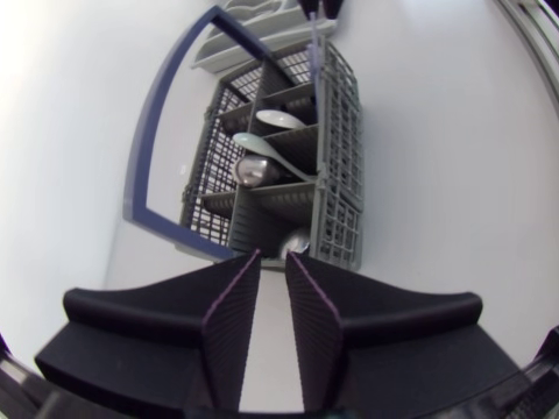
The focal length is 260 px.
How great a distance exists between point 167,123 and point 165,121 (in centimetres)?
1.7

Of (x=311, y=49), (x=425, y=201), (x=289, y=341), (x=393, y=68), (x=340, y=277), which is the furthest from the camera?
(x=393, y=68)

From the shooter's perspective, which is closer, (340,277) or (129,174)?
(340,277)

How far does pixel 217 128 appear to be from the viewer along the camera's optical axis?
278mm

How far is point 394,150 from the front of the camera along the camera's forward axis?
273mm

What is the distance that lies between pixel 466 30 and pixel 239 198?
0.389 m

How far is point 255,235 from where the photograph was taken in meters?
0.229

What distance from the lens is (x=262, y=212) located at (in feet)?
0.773

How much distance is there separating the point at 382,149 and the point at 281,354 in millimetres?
263

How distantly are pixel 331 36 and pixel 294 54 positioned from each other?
0.201 meters

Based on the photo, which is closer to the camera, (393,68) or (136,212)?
(136,212)

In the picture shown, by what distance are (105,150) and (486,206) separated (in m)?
0.796

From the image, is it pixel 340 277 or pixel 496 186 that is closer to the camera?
pixel 340 277

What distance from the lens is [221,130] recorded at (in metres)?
0.285

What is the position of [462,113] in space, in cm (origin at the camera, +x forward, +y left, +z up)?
(23.3, -21.0, 10.4)

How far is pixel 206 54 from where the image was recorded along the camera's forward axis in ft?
1.806

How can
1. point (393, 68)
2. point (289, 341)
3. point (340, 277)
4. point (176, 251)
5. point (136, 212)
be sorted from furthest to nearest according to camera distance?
1. point (176, 251)
2. point (393, 68)
3. point (289, 341)
4. point (136, 212)
5. point (340, 277)

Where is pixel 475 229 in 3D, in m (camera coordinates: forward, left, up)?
(0.202, -0.188, -0.023)

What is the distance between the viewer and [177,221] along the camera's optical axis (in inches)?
17.97

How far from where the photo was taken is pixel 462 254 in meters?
0.204

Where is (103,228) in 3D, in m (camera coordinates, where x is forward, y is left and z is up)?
(0.593, 0.470, -0.060)

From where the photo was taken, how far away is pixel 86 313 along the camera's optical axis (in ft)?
0.124

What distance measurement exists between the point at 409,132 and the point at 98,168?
0.704 meters
